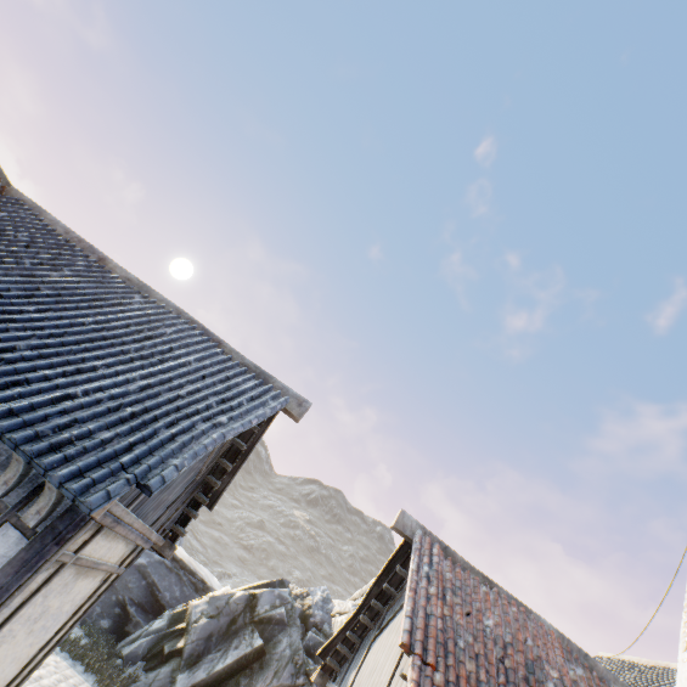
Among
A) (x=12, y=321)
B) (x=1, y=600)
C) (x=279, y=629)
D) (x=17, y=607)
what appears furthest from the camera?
(x=279, y=629)

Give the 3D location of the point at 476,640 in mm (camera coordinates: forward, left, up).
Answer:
(5596, -1957, -4373)

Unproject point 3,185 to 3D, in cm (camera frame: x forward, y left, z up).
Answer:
(821, 691, 320)

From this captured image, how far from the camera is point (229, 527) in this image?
61.8m

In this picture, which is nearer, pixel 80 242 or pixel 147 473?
pixel 147 473

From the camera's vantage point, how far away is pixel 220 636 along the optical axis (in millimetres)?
11604

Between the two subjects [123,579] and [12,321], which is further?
[123,579]

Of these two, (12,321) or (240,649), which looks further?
(240,649)

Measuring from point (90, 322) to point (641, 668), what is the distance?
684 inches

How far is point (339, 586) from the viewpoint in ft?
243

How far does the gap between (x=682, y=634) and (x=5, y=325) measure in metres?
12.9

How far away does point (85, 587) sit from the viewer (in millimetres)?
5421

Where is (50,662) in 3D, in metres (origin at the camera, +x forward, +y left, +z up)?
(8.98, 6.64, -7.26)

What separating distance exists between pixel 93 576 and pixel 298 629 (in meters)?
9.08

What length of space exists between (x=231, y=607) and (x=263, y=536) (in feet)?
199

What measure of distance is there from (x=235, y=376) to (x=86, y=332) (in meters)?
2.24

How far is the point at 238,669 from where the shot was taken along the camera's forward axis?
10.9m

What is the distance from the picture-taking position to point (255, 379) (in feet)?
23.5

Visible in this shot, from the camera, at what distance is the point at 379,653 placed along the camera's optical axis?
6240 millimetres

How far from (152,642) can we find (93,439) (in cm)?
1133

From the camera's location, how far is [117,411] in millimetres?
4702

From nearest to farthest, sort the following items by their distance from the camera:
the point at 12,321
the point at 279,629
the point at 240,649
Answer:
1. the point at 12,321
2. the point at 240,649
3. the point at 279,629

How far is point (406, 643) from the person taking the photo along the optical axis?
186 inches
